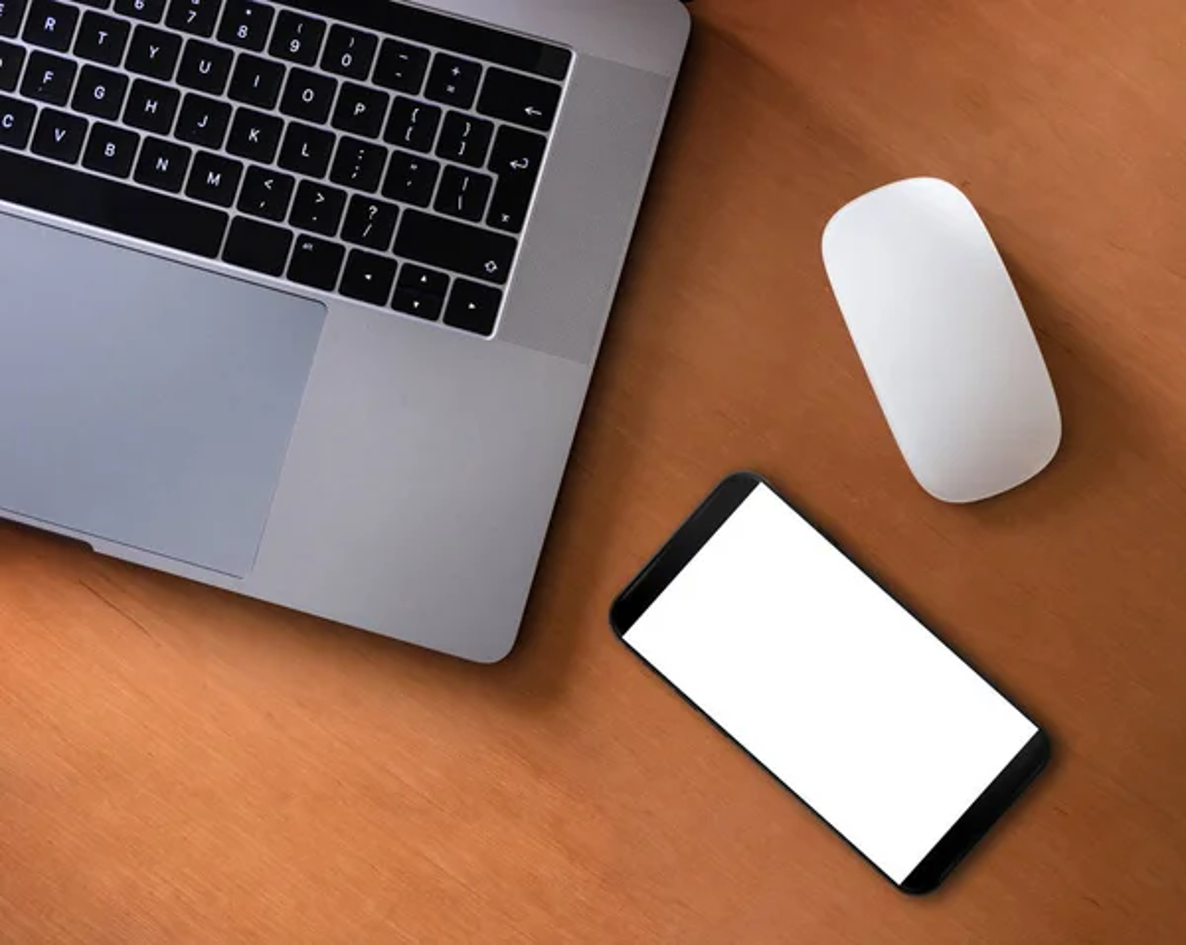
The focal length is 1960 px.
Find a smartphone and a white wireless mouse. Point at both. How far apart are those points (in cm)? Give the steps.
Smartphone: pixel (829, 683), depth: about 69.9 cm
White wireless mouse: pixel (943, 341), depth: about 67.9 cm
Gap across the image: about 12.6 cm
Depth gap = 69.9 - 67.9 = 2.0 cm
Total distance = sqrt(gap across the image^2 + depth gap^2) = sqrt(12.6^2 + 2.0^2) = 12.8 cm
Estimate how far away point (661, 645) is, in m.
0.70
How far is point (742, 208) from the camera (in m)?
0.71
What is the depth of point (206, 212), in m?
0.69
